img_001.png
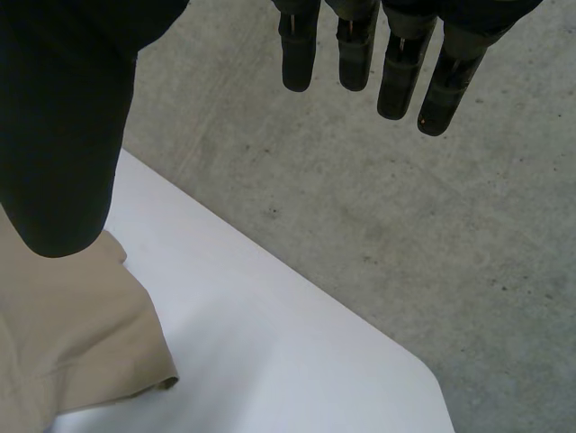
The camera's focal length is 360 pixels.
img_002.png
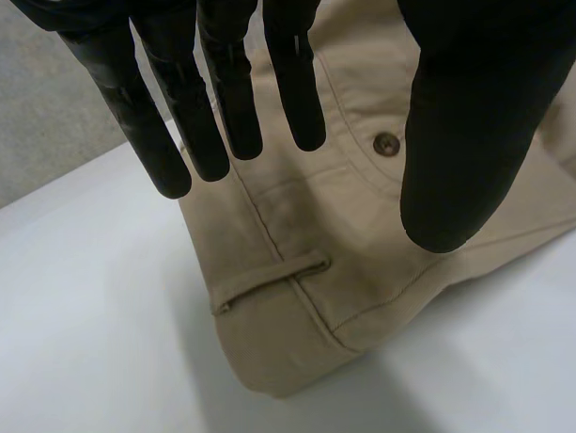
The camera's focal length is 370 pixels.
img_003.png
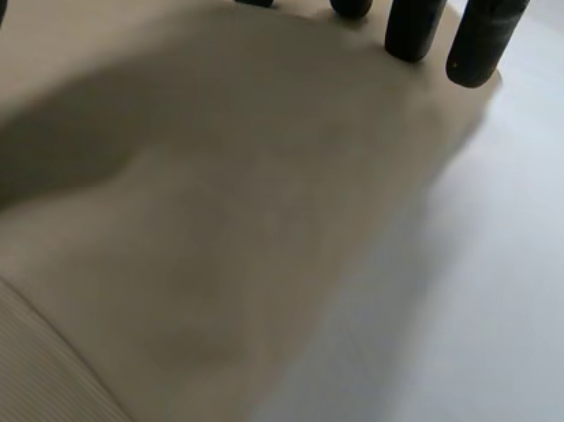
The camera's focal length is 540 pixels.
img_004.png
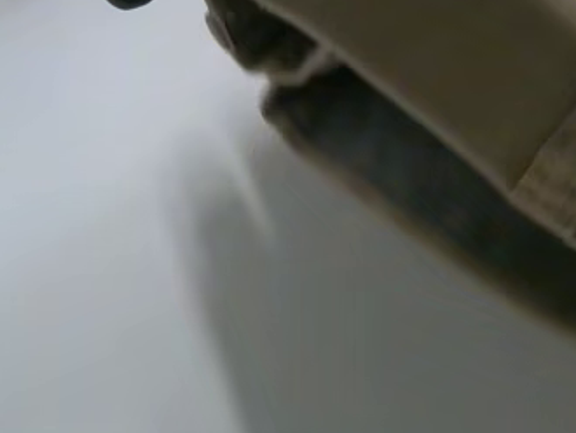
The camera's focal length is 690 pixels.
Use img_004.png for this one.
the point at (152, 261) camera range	34.2 centimeters
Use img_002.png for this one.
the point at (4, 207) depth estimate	55.9 centimeters
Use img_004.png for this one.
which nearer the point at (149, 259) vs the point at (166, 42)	the point at (149, 259)
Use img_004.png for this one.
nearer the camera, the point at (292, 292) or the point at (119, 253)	the point at (292, 292)
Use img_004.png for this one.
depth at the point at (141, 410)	29.4 centimeters
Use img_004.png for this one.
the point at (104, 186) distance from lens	38.9 centimeters
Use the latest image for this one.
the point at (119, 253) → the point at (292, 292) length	10.0 centimeters
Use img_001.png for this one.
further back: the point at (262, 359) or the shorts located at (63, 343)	the point at (262, 359)
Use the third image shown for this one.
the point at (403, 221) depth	19.1 centimeters
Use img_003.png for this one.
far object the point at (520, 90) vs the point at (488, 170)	the point at (520, 90)
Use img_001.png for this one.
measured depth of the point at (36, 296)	31.9 centimeters
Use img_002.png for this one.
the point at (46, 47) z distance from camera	51.1 centimeters
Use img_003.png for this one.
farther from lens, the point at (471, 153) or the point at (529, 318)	the point at (471, 153)
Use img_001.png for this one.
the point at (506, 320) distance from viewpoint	65.4 centimeters
